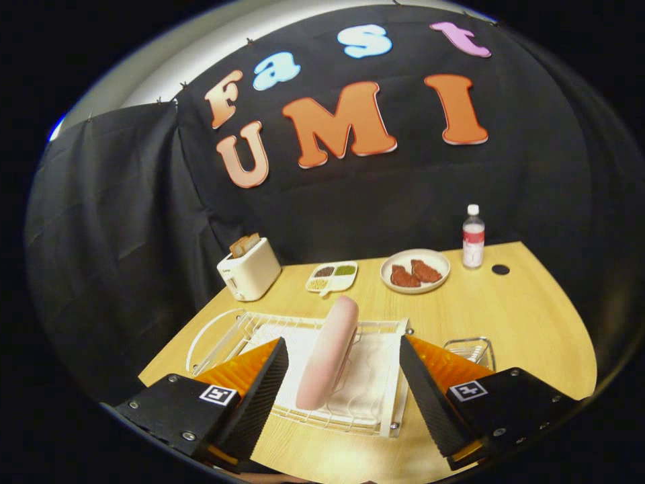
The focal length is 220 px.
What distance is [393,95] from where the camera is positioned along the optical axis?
0.522 metres

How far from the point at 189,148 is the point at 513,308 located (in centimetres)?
145.6

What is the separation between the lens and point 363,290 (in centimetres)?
57.2

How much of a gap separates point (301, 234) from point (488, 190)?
726mm

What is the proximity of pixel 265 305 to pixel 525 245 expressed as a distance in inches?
36.27

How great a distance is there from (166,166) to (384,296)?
1.175 metres

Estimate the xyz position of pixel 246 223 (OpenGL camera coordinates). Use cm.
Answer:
(-36.6, 10.3, -100.9)

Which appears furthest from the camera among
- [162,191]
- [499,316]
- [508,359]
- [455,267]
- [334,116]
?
[162,191]

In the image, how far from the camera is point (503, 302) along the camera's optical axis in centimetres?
34.6

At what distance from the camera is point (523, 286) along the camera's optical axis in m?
0.354

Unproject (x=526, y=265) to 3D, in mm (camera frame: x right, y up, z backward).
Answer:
(562, -69, -410)

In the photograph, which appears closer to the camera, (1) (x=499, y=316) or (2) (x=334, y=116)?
(1) (x=499, y=316)

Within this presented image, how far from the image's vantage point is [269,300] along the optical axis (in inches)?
25.52

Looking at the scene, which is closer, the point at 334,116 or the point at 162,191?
the point at 334,116

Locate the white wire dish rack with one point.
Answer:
[383,396]

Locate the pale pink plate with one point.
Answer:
[329, 355]

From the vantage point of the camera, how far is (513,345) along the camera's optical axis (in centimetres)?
23.7

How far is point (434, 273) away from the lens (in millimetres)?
517

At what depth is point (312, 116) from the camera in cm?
66.1
